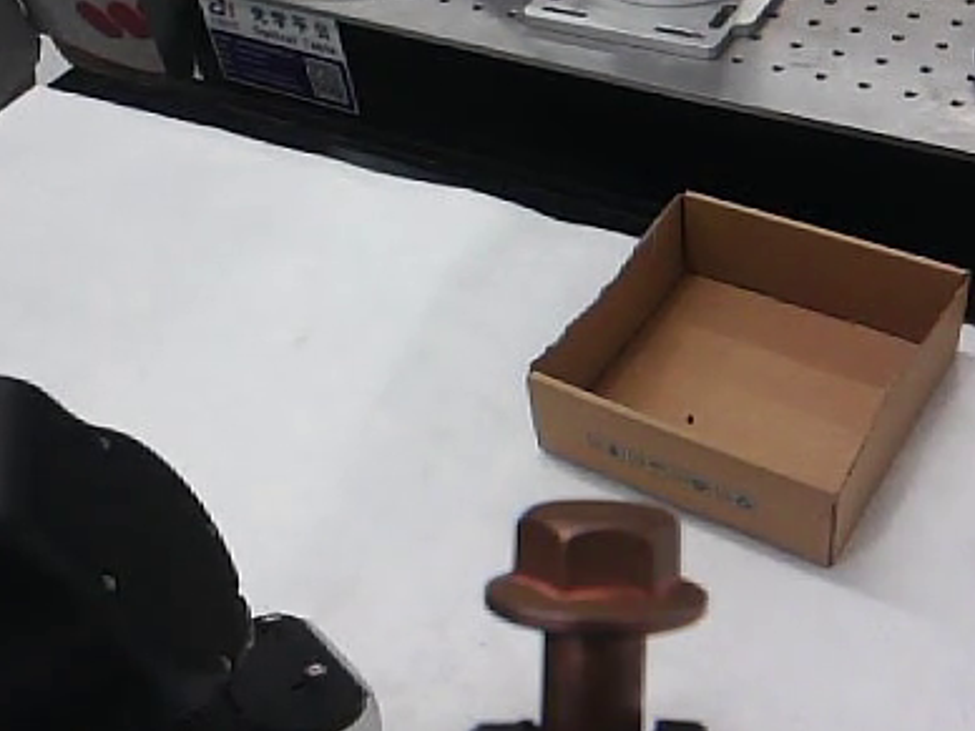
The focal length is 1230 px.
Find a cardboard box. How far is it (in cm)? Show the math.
Position in the image: (750, 378)
Endpoints: (597, 300), (910, 424)
Size in pixels = √((910 − 597)² + (424 − 300)²) = 337 px
Physical size ≈ 15.4 cm
Depth = focal length × physical size ÷ size in pixels = 1230 × 15.4 ÷ 337 = 56.2 cm
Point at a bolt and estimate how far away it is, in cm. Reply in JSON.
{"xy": [599, 584], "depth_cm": 10.9}
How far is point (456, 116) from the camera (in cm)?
77.2
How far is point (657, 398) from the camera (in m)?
0.590
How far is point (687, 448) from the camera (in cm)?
51.6
